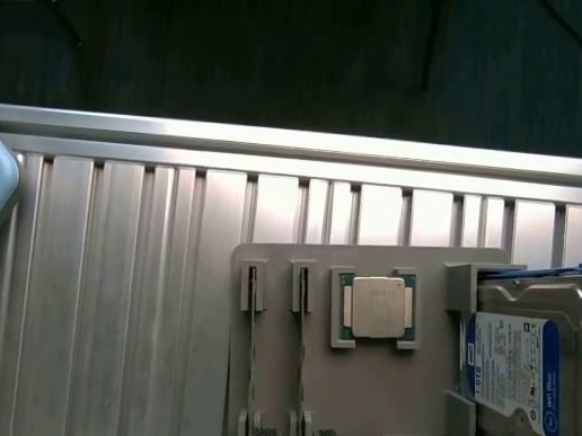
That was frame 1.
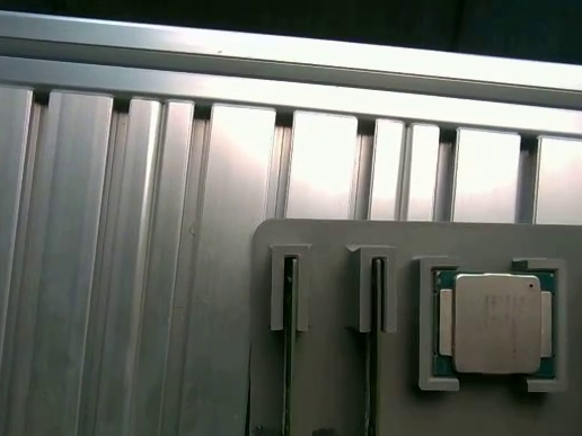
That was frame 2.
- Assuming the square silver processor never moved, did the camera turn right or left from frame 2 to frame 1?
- Right
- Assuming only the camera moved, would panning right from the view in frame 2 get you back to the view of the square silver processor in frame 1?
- Yes
